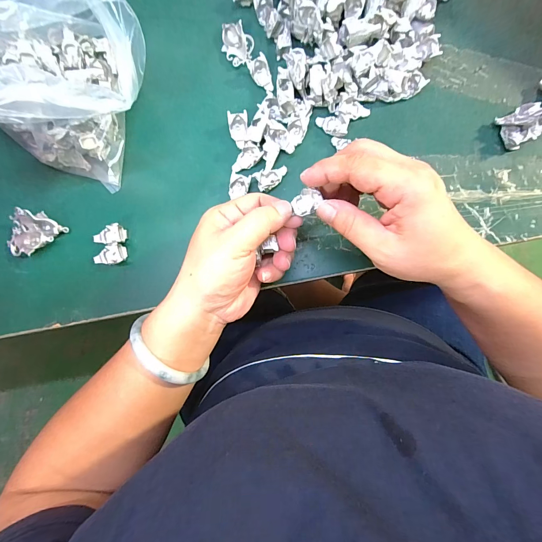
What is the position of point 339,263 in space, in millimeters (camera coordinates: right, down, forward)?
(62, -7, 275)

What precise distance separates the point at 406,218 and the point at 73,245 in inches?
11.51

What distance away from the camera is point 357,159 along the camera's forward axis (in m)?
0.188

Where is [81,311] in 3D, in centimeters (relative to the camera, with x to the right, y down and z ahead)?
(-17.8, 3.8, 28.6)

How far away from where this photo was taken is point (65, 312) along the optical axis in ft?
0.941

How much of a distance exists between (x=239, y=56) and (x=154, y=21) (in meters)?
0.106

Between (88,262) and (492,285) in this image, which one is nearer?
(492,285)

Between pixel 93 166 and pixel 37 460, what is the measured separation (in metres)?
0.253

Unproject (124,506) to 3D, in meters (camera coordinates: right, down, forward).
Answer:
(-0.072, 0.116, 0.149)

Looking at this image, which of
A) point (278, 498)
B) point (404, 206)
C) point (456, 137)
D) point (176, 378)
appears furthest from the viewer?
point (456, 137)

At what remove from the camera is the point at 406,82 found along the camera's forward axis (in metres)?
0.276

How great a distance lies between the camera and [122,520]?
0.143 metres

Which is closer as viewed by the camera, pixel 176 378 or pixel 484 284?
pixel 484 284

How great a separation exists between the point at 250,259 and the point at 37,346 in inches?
47.76

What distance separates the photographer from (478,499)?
12.9cm

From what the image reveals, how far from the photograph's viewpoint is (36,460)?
22.5 cm

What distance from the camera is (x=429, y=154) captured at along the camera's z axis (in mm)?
280

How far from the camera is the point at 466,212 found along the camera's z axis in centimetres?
27.2

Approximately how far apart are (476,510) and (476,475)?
0.045 feet

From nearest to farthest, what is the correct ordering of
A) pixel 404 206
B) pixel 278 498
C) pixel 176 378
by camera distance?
pixel 278 498 → pixel 404 206 → pixel 176 378

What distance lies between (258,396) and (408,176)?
0.163 metres

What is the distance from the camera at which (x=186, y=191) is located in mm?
299

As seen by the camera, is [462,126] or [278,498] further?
[462,126]
